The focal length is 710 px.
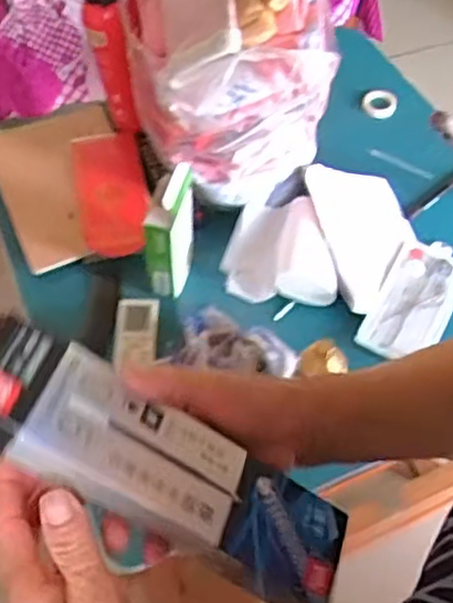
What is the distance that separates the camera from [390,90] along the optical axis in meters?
1.064

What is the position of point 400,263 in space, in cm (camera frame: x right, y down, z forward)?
(21.5, -4.9, 90.0)

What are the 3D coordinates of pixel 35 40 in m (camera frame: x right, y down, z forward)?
(-0.418, -0.574, 1.491)

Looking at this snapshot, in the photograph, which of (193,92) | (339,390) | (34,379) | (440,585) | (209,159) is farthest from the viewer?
(209,159)

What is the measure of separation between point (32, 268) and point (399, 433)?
567 mm

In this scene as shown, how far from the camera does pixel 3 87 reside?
1520mm

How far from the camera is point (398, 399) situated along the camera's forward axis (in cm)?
45.9

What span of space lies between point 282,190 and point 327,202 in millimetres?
62

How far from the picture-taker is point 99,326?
90.6 centimetres

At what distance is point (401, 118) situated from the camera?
3.410 ft

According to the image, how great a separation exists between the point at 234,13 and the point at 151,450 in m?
0.507

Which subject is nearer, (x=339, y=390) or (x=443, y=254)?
(x=339, y=390)

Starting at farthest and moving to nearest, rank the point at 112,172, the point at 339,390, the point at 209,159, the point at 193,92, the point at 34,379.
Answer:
the point at 112,172 > the point at 209,159 > the point at 193,92 > the point at 339,390 > the point at 34,379

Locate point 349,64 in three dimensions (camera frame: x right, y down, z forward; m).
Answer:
(0.186, -0.357, 1.059)

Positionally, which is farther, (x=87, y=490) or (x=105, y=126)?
(x=105, y=126)

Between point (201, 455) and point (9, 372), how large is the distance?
11.4cm

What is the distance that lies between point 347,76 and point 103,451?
0.845 m

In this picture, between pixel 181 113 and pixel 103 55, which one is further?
pixel 103 55

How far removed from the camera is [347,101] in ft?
3.533

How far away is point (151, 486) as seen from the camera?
376 millimetres

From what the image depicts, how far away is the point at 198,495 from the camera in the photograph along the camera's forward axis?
1.270 feet

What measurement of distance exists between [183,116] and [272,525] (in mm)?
489

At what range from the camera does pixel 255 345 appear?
31.26 inches
